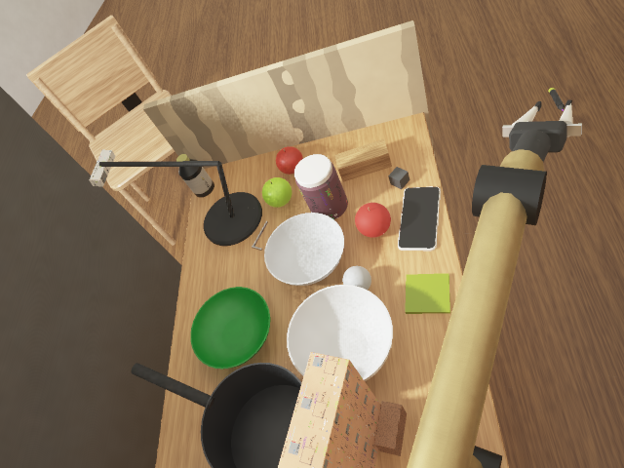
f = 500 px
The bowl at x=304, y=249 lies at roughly 1.12 m from the camera.
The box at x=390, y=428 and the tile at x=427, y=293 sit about 0.27 m from each other.
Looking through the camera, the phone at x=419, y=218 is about 1.07 m away.
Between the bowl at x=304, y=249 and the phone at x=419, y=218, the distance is 0.26 m.
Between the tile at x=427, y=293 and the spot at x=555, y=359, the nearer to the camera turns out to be the tile at x=427, y=293.
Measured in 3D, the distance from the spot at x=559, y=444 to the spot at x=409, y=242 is 0.88 m.
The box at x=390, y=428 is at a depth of 0.81 m.
